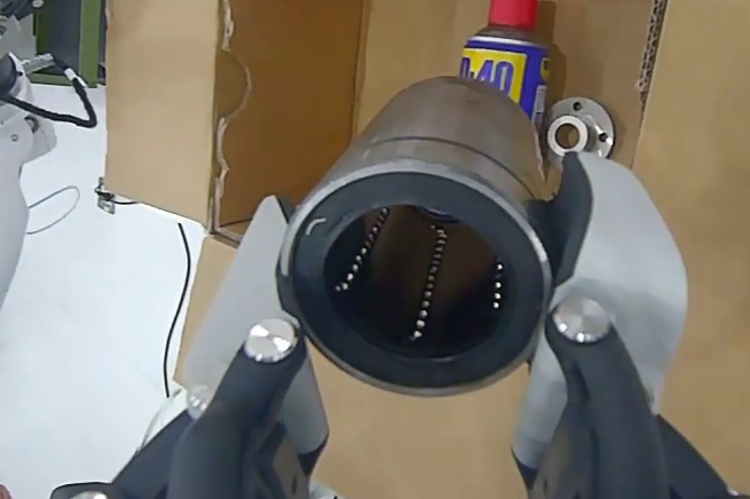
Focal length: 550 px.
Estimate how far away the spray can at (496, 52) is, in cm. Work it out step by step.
Physical size ≈ 5.9 cm
Edges: (463, 49), (548, 58)
Size in pixels = √((548 - 463)² + (58 - 49)²) = 85 px
Distance from the camera = focal length · physical size / size in pixels = 550 · 5.9 / 85 = 38.2 cm
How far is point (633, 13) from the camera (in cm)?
38.2
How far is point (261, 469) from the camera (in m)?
0.077
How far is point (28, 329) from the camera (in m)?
2.314
